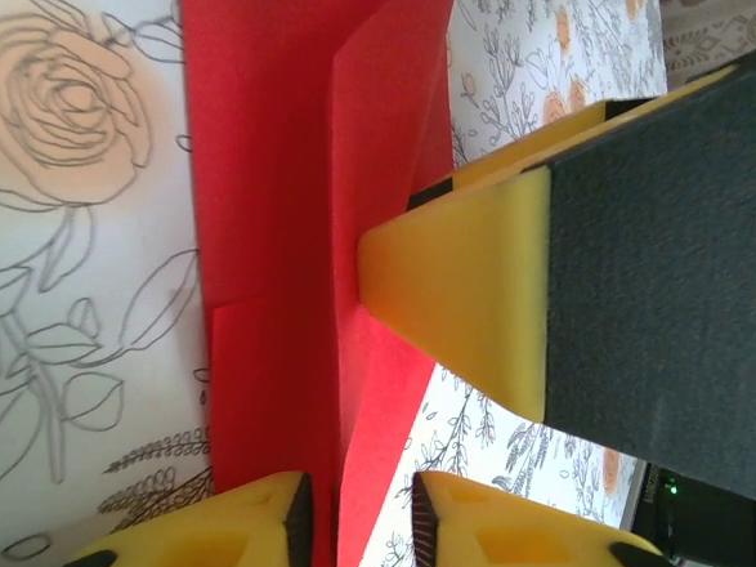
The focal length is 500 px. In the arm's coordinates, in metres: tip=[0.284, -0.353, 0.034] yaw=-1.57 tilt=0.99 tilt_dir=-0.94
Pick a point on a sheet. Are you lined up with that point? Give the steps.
Sheet: pixel (272, 192)
Where the gripper would land if it went straight down: (331, 485)
Error right in the picture ≈ -0.010 m
Error up in the picture ≈ 0.057 m
Picture right, in the arm's axes = (cos(yaw), sin(yaw)) = (cos(-1.57), sin(-1.57)) = (0.001, -1.000)
Picture up, in the arm's axes = (-sin(yaw), cos(yaw)) = (1.000, 0.001)
Move = error right * picture right + error up * picture up = -0.010 * (0.001, -1.000) + 0.057 * (1.000, 0.001) = (0.057, 0.010) m
Goal = tip + move = (0.284, -0.353) + (0.057, 0.010) = (0.341, -0.343) m
Length of the move = sqrt(0.057^2 + 0.010^2) = 0.058 m
Lined up (within 0.02 m)? 0.058 >= 0.02, so no
